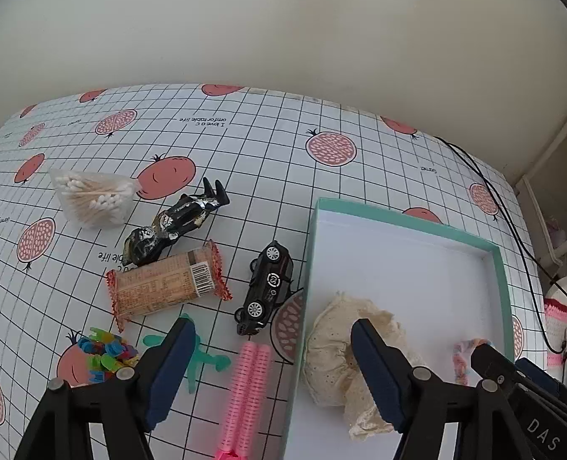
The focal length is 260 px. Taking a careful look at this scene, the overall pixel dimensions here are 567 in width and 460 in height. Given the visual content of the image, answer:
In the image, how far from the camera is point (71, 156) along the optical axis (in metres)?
0.276

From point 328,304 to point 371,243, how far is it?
0.277ft

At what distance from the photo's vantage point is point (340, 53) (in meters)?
0.370

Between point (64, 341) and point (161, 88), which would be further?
point (161, 88)

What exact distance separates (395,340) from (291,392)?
0.083m

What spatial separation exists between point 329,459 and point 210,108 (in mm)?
447

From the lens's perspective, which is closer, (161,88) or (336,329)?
(336,329)

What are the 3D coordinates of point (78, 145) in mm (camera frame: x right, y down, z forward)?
(-312, -138, 290)

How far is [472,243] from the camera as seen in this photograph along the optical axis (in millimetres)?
253

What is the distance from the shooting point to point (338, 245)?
0.781ft

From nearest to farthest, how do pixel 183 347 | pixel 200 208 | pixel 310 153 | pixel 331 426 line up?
pixel 183 347 < pixel 331 426 < pixel 200 208 < pixel 310 153

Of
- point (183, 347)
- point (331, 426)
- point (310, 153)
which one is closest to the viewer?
point (183, 347)

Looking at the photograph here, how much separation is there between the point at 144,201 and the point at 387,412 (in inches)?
10.94

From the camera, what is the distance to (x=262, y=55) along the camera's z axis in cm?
38.6

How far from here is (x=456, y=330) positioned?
20.6 cm

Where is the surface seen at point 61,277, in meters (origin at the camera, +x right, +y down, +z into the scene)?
(-0.218, 0.044, 0.183)

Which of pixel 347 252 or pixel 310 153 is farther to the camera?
pixel 310 153

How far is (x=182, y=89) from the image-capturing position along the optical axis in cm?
38.5

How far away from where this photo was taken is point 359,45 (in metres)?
0.352

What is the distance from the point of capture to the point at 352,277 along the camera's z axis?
0.224m

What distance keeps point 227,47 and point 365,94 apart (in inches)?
10.49

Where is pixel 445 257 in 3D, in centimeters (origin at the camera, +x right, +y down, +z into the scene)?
(18.4, 2.8, 25.1)

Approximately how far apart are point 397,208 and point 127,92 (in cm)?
49.9
